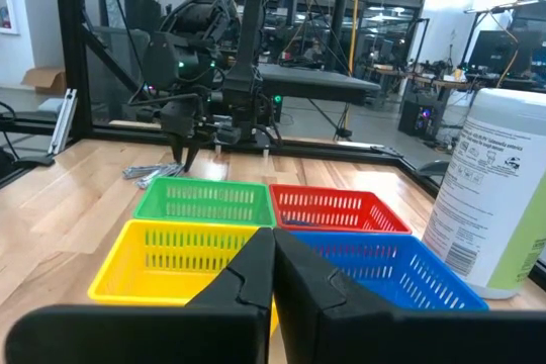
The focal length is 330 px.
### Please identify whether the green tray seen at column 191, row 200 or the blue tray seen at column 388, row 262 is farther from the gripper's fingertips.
The green tray

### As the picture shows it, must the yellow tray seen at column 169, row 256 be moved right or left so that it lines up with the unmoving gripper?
Right

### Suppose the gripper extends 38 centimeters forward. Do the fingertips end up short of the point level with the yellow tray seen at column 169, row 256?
No

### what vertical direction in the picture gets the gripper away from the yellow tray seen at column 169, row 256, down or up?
Up

